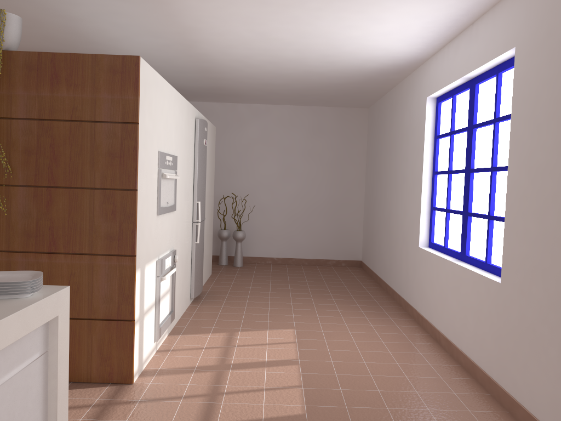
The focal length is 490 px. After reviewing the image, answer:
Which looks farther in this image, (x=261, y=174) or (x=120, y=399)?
(x=261, y=174)

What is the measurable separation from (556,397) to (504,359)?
1.78ft

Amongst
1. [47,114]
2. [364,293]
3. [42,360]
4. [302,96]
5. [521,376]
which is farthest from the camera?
[302,96]

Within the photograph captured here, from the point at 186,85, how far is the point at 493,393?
5001 mm

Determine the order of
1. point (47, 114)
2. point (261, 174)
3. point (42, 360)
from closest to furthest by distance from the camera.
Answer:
point (42, 360) → point (47, 114) → point (261, 174)

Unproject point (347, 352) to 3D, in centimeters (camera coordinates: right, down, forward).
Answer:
(51, 109, 372)

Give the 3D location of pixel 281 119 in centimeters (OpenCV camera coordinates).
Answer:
(1, -143, 759)

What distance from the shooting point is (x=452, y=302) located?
12.4 feet

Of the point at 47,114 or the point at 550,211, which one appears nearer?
the point at 550,211

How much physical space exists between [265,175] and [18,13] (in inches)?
173

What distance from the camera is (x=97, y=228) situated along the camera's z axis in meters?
2.94

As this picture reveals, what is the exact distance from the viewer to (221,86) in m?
6.31

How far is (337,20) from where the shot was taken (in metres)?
3.60

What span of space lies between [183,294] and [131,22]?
2.41 m

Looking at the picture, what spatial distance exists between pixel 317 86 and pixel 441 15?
2705 millimetres

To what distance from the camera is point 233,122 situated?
7.59 metres

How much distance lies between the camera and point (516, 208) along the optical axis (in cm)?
283

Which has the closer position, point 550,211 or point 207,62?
point 550,211

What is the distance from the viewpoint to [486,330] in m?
3.16

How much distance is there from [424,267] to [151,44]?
128 inches

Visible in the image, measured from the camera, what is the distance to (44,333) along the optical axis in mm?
1954

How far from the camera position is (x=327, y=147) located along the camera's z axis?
7.63 meters

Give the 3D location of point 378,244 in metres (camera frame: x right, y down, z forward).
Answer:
(1.32, 0.46, 6.54)
